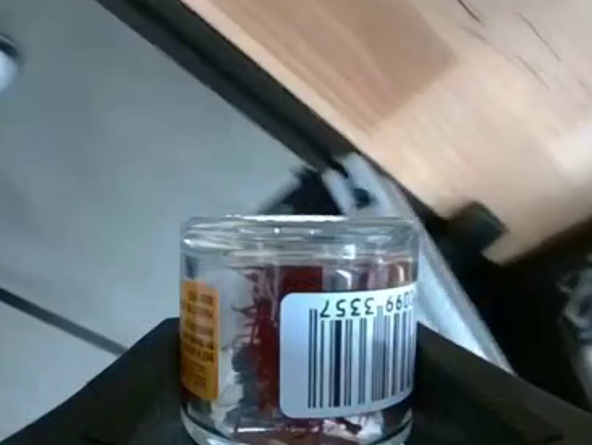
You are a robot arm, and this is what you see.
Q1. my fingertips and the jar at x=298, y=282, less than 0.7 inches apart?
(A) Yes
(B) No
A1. (B) No

